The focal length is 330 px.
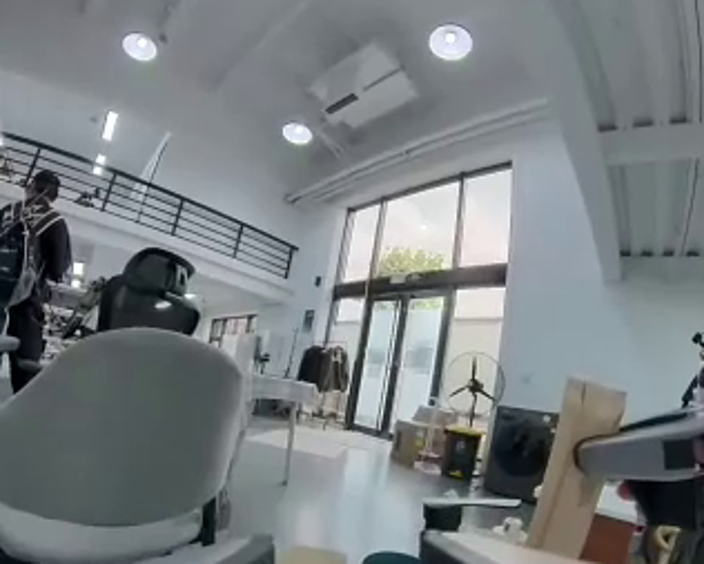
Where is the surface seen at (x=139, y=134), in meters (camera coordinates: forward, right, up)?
(5.759, -3.853, 2.932)

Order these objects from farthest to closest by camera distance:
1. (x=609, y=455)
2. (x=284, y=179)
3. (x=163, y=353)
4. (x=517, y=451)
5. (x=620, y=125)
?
(x=284, y=179) → (x=517, y=451) → (x=620, y=125) → (x=163, y=353) → (x=609, y=455)

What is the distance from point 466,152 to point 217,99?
4481 mm

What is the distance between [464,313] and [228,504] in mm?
4370

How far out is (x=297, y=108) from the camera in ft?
19.835

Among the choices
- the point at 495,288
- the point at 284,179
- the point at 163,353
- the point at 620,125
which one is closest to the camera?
the point at 163,353

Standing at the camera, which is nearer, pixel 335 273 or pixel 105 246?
pixel 105 246

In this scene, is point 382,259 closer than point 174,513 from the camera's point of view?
No

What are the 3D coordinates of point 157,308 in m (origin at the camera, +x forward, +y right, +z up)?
(1.170, -0.729, -0.071)

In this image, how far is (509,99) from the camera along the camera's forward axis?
4436mm

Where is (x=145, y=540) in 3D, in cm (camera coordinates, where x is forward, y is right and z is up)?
(39.6, -35.4, -41.0)

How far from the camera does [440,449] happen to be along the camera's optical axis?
3257 millimetres

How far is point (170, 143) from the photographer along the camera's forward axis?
5.588m

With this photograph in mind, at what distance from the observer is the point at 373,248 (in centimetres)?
605.5

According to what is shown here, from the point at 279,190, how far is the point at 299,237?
40.27 inches

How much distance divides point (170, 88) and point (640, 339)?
763.9 centimetres

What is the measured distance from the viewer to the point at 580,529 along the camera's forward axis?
171mm

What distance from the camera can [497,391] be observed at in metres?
3.521

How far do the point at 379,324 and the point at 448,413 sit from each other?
2099 millimetres

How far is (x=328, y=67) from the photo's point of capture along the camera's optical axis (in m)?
5.223

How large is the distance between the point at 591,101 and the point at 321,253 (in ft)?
16.704

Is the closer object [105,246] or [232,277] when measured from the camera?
[105,246]

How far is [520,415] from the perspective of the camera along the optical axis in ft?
8.963
